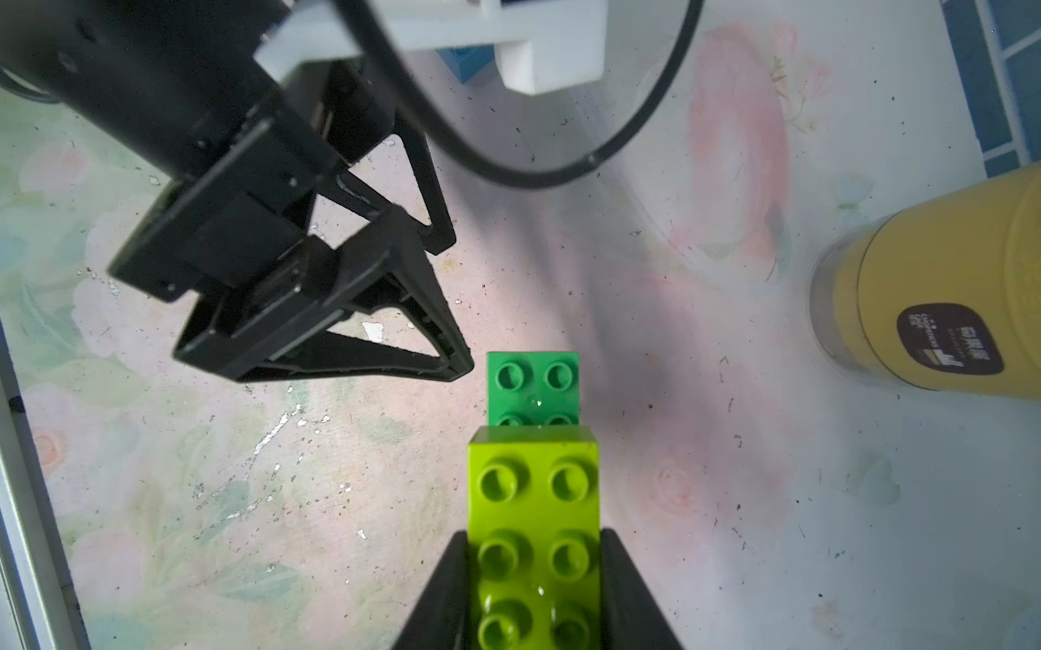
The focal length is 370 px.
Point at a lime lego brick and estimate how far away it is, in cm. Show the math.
Position in the image: (533, 468)
Edges: (468, 538), (598, 537)
Size in pixels = sqrt((598 - 468)^2 + (538 - 537)^2) = 130 px
Physical size: about 2.9 cm
Depth = focal length * physical size / size in pixels = 370 * 2.9 / 130 = 8.3 cm
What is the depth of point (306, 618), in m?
0.247
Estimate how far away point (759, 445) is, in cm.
27.8
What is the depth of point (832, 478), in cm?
28.2
